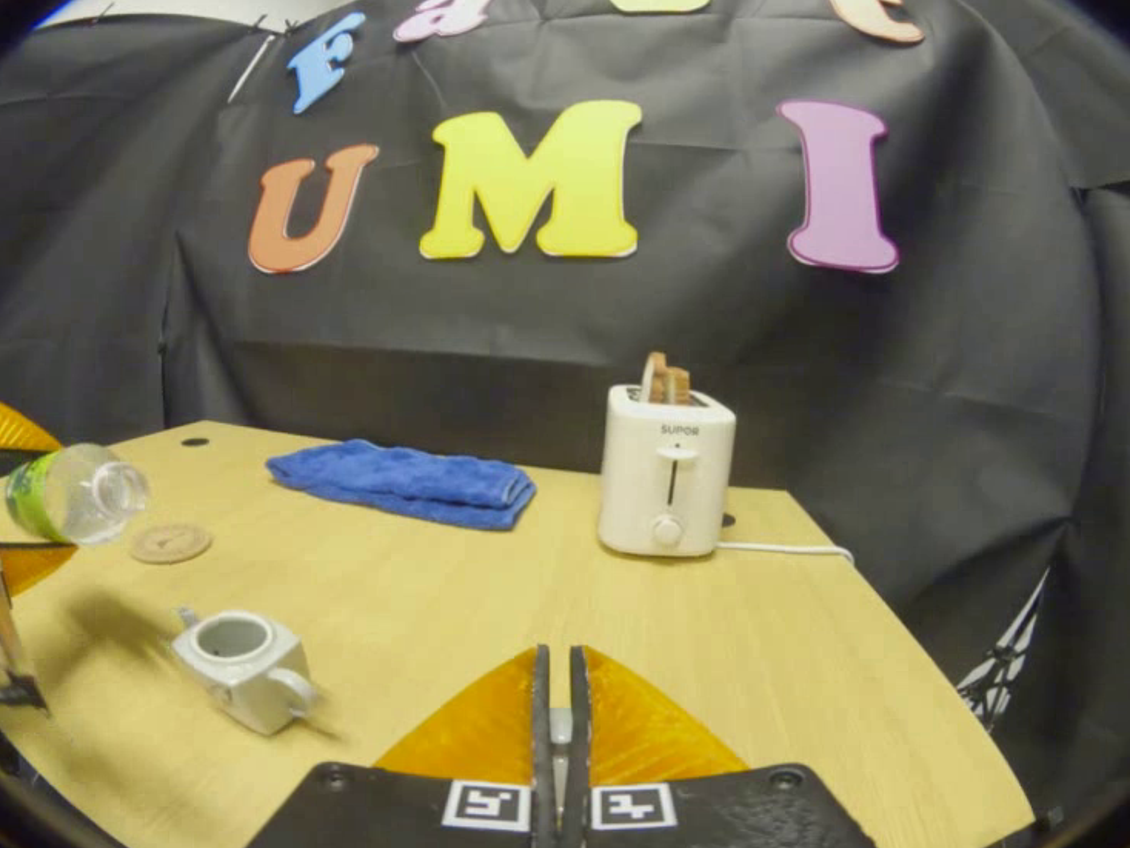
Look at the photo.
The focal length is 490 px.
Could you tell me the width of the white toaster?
Roughly 12.9 cm.
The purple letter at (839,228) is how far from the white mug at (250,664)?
Looks like 77.3 cm.
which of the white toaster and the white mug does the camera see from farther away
The more distant is the white toaster.
